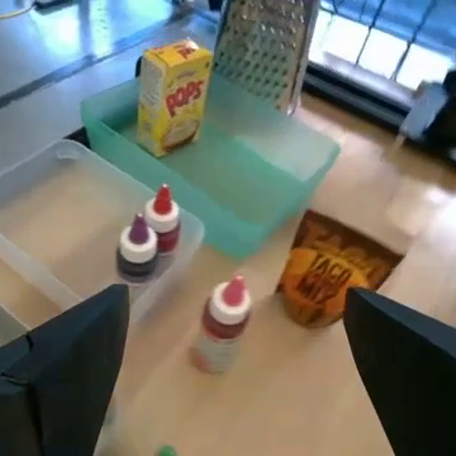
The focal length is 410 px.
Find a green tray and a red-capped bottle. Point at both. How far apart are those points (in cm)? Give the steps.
Green tray: pixel (242, 176), depth ≈ 51.6 cm
Red-capped bottle: pixel (226, 316), depth ≈ 28.4 cm
Offset across the image ≈ 13.3 cm
Depth offset = 51.6 - 28.4 = 23.2 cm
Distance = √(offset across the image² + depth offset²) = √(13.3² + 23.2²) = 26.7 cm
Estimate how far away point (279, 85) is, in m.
0.552
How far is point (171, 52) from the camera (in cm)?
43.7
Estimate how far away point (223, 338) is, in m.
0.301
